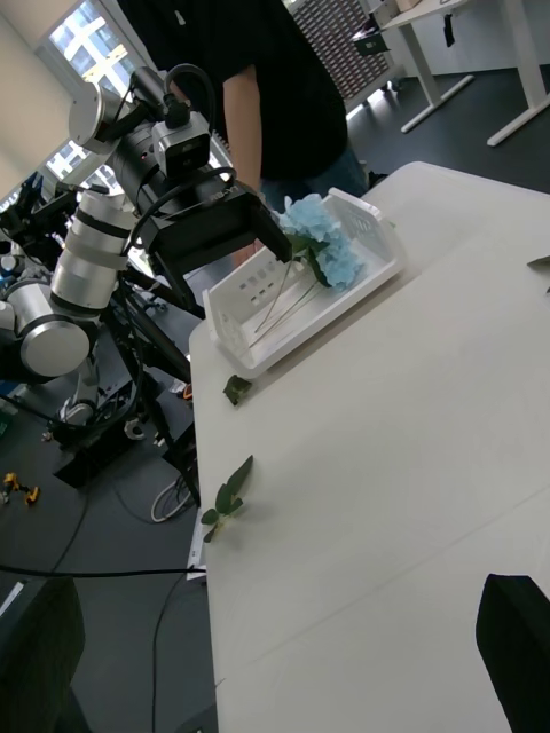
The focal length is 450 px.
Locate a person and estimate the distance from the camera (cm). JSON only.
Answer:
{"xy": [276, 80], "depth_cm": 111.2}

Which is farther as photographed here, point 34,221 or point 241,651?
point 34,221

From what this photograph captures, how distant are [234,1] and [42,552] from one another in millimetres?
2604

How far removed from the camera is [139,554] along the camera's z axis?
76.32 inches

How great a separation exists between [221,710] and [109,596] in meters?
1.65

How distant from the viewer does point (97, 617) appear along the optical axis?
1836mm

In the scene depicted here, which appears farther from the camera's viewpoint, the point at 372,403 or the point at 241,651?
the point at 372,403

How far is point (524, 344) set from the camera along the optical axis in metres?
0.55

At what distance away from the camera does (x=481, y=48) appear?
298.8cm

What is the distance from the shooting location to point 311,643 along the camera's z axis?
46.1cm

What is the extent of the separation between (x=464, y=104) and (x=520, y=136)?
2.891ft

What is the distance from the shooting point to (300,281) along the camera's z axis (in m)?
1.01

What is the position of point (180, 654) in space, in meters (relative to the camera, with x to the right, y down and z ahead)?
(-0.293, 0.945, 1.470)

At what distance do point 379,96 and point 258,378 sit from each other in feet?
14.69

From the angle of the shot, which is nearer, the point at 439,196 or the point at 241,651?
the point at 241,651

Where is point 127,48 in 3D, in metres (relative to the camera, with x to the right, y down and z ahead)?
(-1.255, -2.836, 3.947)

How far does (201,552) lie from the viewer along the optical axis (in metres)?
1.65

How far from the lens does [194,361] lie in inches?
43.19
